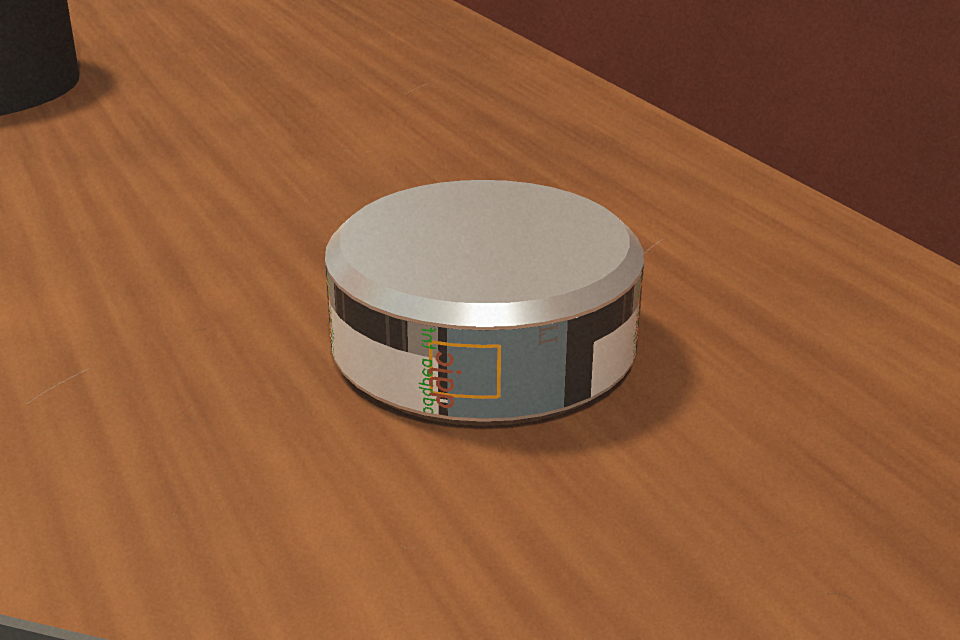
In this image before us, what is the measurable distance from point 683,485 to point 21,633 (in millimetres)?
146

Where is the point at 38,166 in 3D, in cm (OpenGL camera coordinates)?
(-16.8, 5.8, -45.1)

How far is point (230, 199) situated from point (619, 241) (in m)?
0.170

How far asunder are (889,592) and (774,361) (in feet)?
0.304

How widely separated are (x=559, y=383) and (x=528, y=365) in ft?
0.036

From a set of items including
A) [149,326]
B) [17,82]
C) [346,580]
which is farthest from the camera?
[17,82]

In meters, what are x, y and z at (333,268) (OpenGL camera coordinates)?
(-0.038, 0.013, -0.304)

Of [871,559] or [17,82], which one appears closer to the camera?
[871,559]

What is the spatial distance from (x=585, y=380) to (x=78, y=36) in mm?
419

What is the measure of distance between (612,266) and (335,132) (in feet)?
0.710

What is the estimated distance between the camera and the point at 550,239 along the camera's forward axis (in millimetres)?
313

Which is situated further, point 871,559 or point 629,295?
point 629,295

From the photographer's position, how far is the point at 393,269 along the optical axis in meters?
0.297

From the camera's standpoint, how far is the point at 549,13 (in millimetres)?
579

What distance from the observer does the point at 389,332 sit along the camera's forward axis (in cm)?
28.9

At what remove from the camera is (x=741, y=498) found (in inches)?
10.75

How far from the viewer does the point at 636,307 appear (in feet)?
1.011

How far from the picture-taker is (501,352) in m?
0.284

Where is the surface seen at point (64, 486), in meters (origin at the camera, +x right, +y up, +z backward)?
(-0.097, -0.039, -0.276)

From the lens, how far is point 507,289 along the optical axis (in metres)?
0.288

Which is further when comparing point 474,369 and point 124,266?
point 124,266

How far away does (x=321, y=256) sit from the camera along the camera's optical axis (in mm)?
383

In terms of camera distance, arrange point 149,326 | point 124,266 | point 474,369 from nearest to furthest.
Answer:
1. point 474,369
2. point 149,326
3. point 124,266
